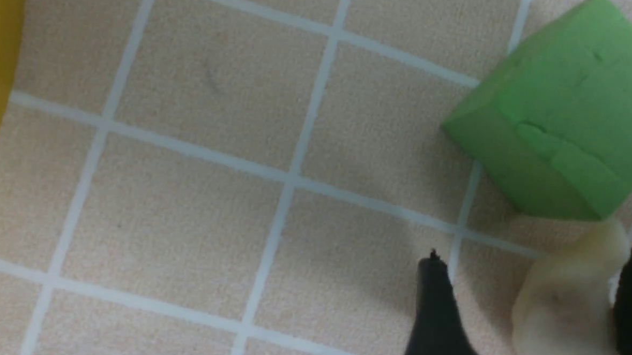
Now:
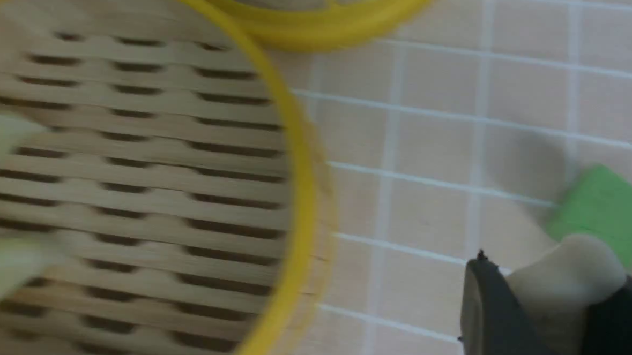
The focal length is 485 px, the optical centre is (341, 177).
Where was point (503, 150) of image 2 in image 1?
out of view
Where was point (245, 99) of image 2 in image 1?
out of view
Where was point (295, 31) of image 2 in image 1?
out of view
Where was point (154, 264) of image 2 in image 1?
out of view
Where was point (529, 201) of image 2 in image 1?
[432, 71]
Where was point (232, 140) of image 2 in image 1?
out of view
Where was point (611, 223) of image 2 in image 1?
[602, 126]
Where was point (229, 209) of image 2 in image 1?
out of view
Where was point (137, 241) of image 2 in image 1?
out of view
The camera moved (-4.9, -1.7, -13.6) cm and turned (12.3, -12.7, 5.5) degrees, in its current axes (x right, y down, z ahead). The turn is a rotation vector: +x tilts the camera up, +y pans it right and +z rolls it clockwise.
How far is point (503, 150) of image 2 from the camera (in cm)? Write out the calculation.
In image 1: out of view, so can't triangulate
Depth by eye ≈ 27.4 cm
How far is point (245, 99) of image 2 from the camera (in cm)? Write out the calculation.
In image 1: out of view, so can't triangulate
Depth by eye ≈ 26.7 cm
